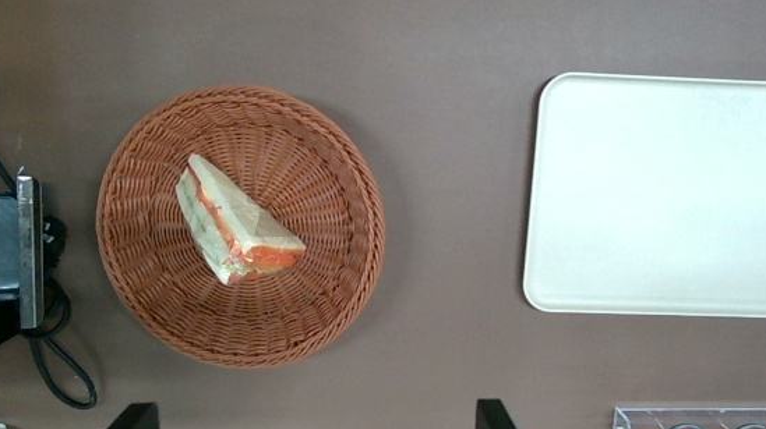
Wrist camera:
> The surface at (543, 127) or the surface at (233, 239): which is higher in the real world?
the surface at (233, 239)
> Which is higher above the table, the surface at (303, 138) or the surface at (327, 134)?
the surface at (327, 134)
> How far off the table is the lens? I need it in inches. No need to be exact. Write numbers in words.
twenty-three inches
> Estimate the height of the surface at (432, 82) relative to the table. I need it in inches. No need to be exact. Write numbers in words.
zero inches
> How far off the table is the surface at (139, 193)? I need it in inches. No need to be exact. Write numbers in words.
one inch
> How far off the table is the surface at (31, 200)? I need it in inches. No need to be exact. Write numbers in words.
three inches
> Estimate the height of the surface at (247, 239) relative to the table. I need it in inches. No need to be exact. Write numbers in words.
five inches
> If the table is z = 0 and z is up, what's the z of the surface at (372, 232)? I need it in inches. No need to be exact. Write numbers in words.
two inches
